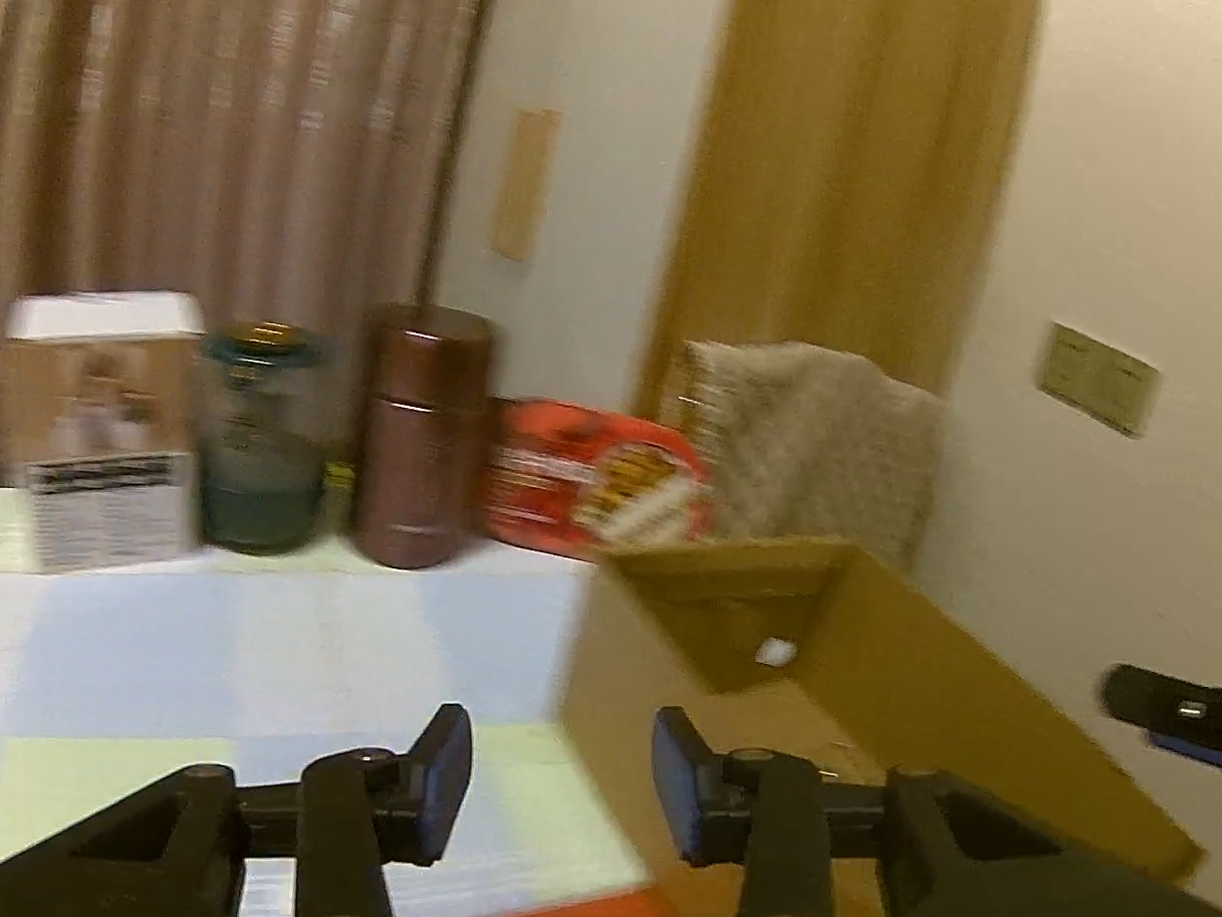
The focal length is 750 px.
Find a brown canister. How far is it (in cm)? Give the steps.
Pixel: (426, 384)
Edges: (414, 568), (434, 306)
Span in the image = sqrt((434 - 414)**2 + (568 - 306)**2) = 263 px
True span ~ 20.7 cm
Distance = focal length * true span / span in the image = 750 * 20.7 / 263 = 59.0 cm
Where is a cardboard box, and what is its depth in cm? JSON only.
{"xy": [96, 371], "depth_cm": 42.3}
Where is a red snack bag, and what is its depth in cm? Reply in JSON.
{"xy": [576, 479], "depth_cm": 64.6}
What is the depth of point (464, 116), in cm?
122.7
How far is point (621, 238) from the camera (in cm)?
77.2
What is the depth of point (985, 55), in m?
0.699
